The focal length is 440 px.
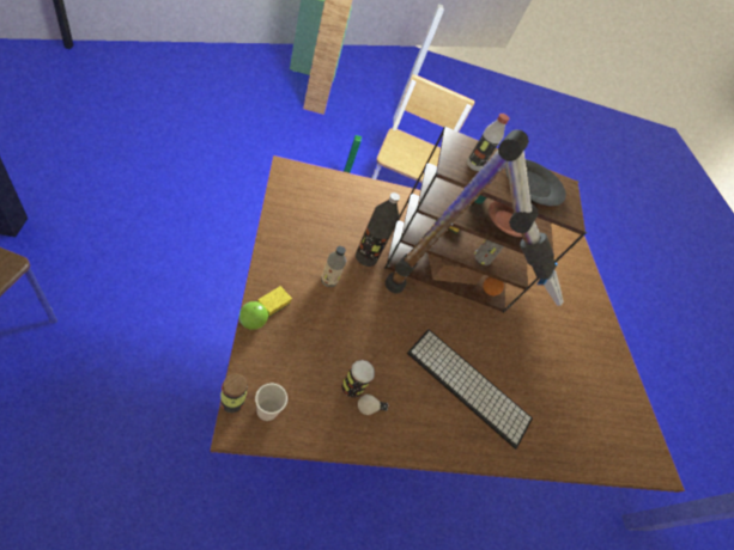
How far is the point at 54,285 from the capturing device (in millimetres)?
2150

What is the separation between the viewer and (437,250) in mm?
1496

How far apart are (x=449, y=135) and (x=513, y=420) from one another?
3.007 feet

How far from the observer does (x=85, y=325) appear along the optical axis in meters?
2.080

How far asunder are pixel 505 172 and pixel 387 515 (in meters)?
1.582

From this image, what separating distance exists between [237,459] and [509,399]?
123.6 cm

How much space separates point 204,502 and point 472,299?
1.380 m

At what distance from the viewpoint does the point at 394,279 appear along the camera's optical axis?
4.962ft

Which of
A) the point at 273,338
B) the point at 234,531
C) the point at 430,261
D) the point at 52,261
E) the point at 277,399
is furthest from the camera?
the point at 52,261

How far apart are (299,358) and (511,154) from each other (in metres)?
0.801

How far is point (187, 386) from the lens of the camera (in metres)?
2.052

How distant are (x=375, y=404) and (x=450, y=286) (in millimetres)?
587

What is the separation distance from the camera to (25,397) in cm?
183.4

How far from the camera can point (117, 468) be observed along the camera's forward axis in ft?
5.851

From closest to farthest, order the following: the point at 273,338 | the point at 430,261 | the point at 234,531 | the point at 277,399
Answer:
the point at 277,399
the point at 273,338
the point at 430,261
the point at 234,531

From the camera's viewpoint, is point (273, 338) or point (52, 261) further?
point (52, 261)

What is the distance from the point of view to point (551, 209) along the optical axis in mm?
1307

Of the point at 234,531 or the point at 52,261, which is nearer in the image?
the point at 234,531

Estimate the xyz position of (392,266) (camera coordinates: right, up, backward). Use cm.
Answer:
(9.2, 3.3, -159.6)

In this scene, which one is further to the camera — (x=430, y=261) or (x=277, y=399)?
(x=430, y=261)

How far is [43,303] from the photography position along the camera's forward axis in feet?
6.247

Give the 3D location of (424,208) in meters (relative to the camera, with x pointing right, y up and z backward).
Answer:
(0.181, 0.209, -1.373)

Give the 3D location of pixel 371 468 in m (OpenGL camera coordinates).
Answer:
(0.024, -0.926, -2.082)
